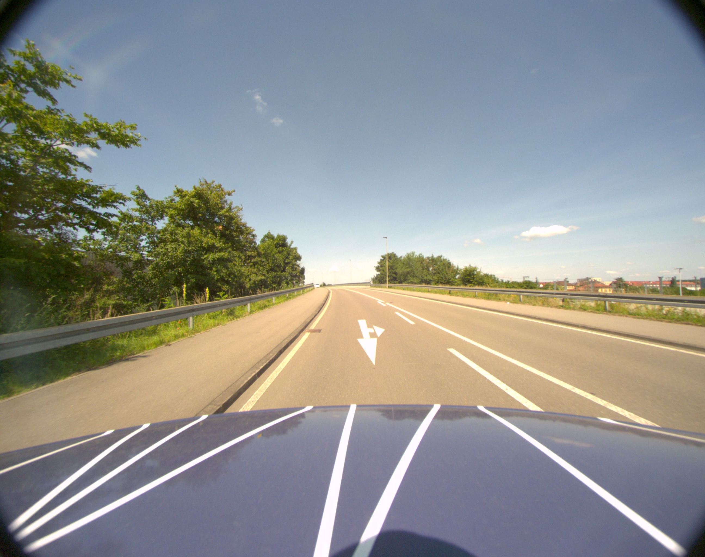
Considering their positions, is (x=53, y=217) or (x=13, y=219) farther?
(x=53, y=217)

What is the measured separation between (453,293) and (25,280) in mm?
21627

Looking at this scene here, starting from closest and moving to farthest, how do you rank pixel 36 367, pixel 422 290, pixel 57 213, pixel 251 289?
pixel 36 367
pixel 57 213
pixel 251 289
pixel 422 290

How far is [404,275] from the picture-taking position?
37210 mm

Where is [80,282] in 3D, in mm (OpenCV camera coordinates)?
(-6718, 45, 6092)

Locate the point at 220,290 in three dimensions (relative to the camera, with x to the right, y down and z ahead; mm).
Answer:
(-6654, 452, 12330)

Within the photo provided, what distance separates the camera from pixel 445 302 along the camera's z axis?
15715 mm

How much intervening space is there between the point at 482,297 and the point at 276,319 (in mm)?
13862

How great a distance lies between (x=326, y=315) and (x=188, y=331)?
595cm

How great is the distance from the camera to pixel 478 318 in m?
9.86

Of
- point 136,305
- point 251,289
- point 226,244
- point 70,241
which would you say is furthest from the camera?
point 251,289

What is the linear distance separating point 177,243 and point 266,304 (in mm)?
5204

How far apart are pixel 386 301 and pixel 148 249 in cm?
1411

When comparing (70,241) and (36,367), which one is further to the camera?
(70,241)

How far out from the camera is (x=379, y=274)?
183 feet

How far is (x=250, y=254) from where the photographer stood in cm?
1974

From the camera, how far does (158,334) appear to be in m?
6.54

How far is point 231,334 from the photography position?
23.6ft

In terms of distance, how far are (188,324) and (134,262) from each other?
4.94 metres

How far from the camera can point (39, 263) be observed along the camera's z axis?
17.3 feet

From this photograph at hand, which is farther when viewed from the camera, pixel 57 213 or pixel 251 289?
pixel 251 289

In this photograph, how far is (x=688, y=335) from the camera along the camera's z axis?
20.4 feet

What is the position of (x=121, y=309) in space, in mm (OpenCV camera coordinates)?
(-8946, 1098, 9523)
